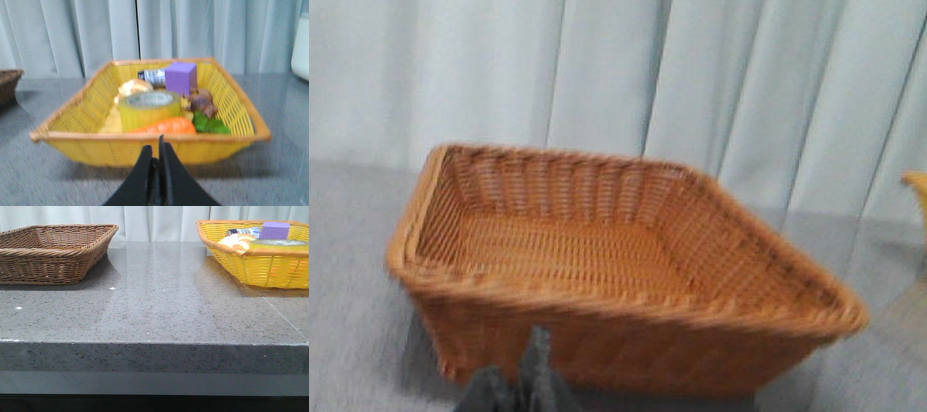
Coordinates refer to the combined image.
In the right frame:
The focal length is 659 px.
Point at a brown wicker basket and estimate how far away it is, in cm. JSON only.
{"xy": [495, 311], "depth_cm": 29.9}
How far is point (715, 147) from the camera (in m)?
0.78
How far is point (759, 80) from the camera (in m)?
0.75
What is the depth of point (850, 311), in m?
0.32
